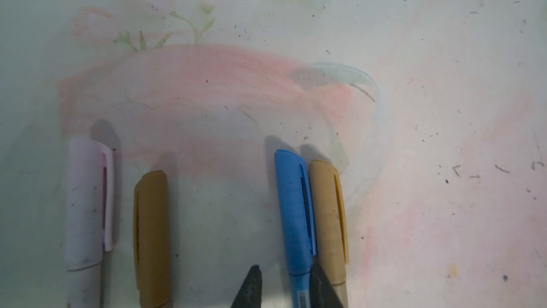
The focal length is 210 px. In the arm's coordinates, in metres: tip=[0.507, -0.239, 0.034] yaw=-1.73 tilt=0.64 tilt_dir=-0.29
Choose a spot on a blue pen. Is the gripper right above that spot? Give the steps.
Blue pen: pixel (295, 204)
Where the gripper would land: (278, 259)
Error right in the image ~ 0.008 m
Error up in the image ~ 0.028 m
Image right, in the arm's axes = (cos(yaw), sin(yaw)) = (cos(-1.73), sin(-1.73)) = (-0.159, -0.987)
Image up, in the arm's axes = (-sin(yaw), cos(yaw)) = (0.987, -0.159)
Move = error right * image right + error up * image up = 0.008 * (-0.159, -0.987) + 0.028 * (0.987, -0.159) = (0.026, -0.012) m
Target = tip + move = (0.507, -0.239) + (0.026, -0.012) = (0.533, -0.251) m
Length of the move = sqrt(0.026**2 + (-0.012)**2) = 0.029 m
Lined up (within 0.02 m)? 0.029 >= 0.02, so no
